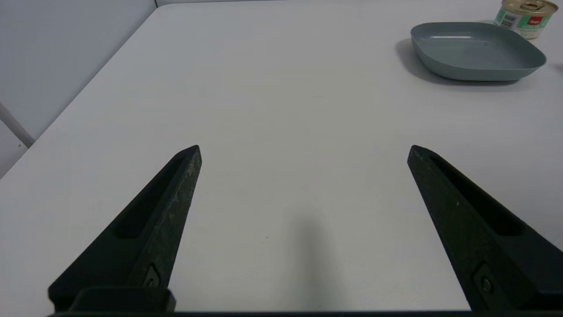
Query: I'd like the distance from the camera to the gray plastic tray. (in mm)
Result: 365 mm
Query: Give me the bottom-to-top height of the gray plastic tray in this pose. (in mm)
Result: 23 mm
